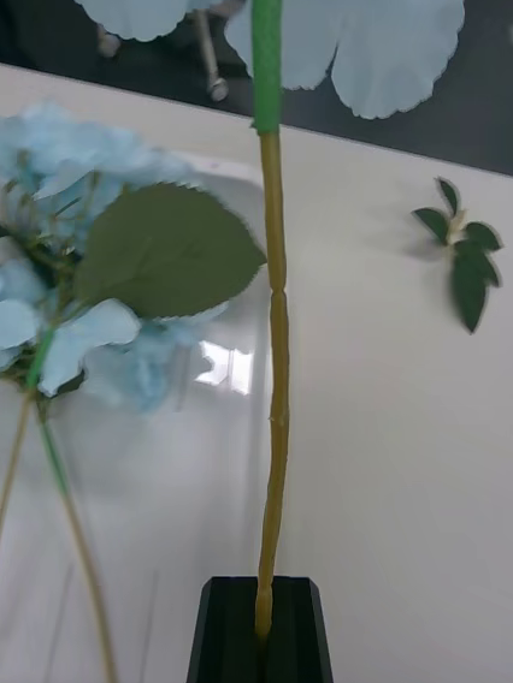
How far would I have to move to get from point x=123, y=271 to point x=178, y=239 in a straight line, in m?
approx 0.037m
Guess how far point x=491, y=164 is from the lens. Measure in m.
Roughly 1.687m from the viewpoint.
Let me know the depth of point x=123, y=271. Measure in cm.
The depth is 27.0cm.
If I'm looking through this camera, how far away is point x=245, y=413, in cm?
Depth: 34.3cm.
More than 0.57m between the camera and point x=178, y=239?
no
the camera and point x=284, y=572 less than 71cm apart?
yes
